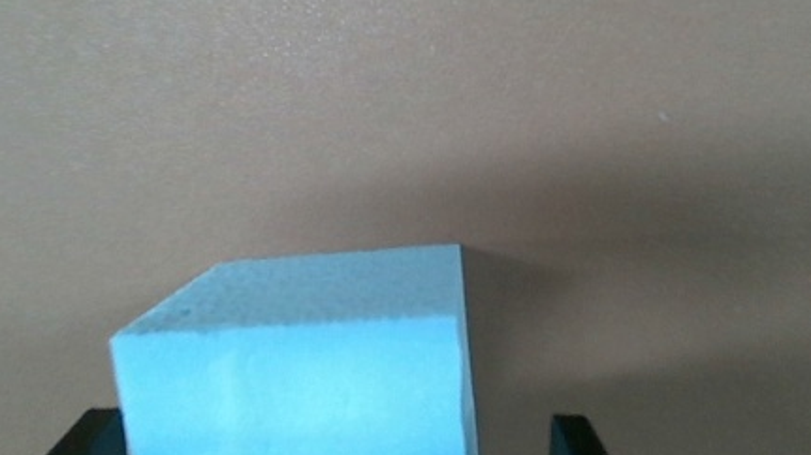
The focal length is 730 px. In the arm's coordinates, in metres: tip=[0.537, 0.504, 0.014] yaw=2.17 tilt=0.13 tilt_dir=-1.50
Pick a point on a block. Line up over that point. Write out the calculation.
Block: pixel (298, 405)
Where the gripper would land: (344, 429)
Error right in the picture: about 0.002 m
Error up in the picture: about 0.024 m
Picture right, in the arm's axes = (cos(yaw), sin(yaw)) = (cos(2.17), sin(2.17)) = (-0.564, 0.826)
Picture up, in the arm's axes = (-sin(yaw), cos(yaw)) = (-0.826, -0.564)
Move = error right * picture right + error up * picture up = 0.002 * (-0.564, 0.826) + 0.024 * (-0.826, -0.564) = (-0.021, -0.012) m
New position = tip + move = (0.537, 0.504) + (-0.021, -0.012) = (0.516, 0.492) m
Length of the move = sqrt((-0.021)^2 + (-0.012)^2) = 0.024 m
Lined up already (within 0.02 m)? 0.024 >= 0.02, so no
